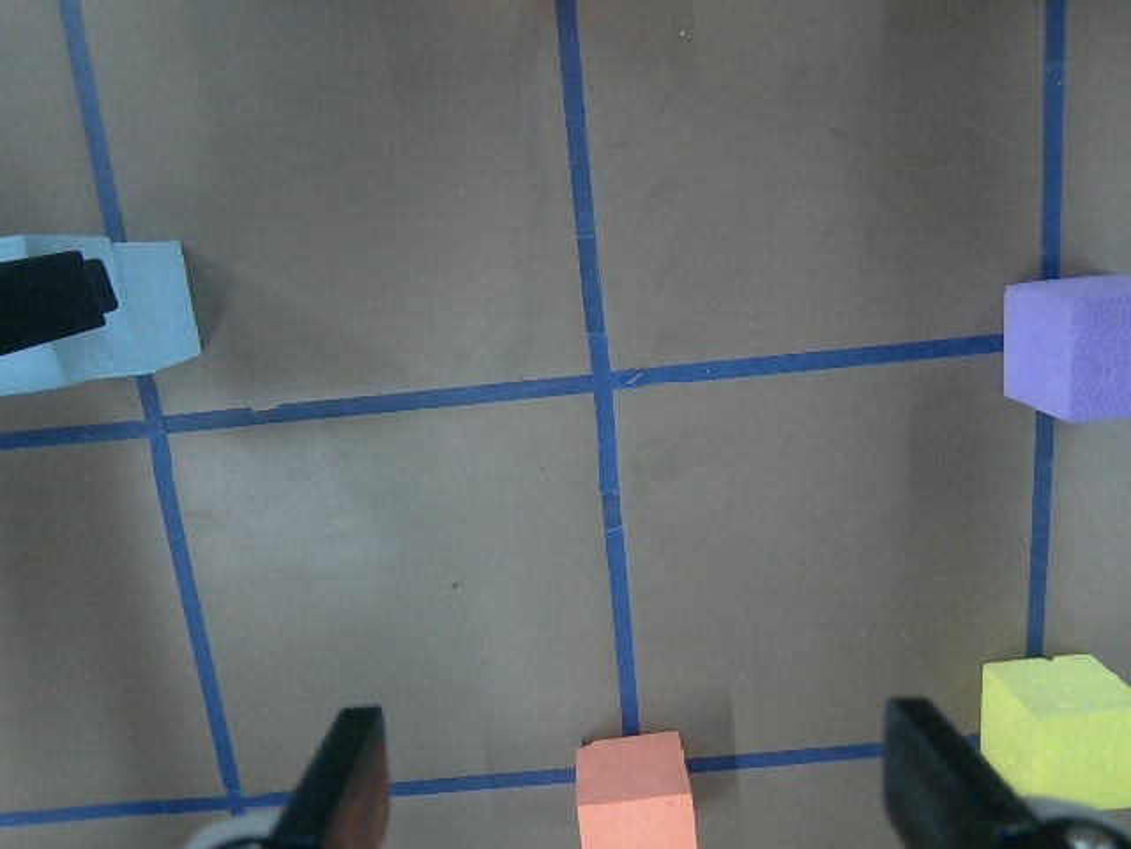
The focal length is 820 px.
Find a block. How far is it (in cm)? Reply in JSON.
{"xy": [633, 787], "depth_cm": 44.0}
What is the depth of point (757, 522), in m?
0.457
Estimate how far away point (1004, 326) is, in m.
0.430
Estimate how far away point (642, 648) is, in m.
0.475
